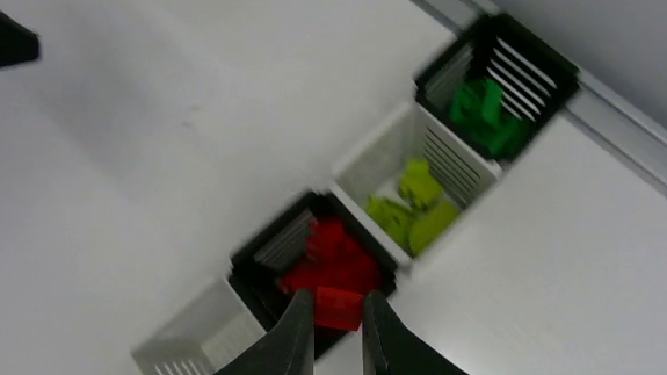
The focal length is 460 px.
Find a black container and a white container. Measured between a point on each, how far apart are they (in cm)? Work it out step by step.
Black container: at (495, 49), depth: about 32.6 cm
White container: at (411, 132), depth: about 33.6 cm
Difference in the image plane: about 8.4 cm
Depth difference = 33.6 - 32.6 = 1.0 cm
Straight-line distance = sqrt(difference in the image plane^2 + depth difference^2) = sqrt(8.4^2 + 1.0^2) = 8.5 cm
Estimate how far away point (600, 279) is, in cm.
36.3
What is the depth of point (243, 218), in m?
0.402
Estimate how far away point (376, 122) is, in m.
0.408
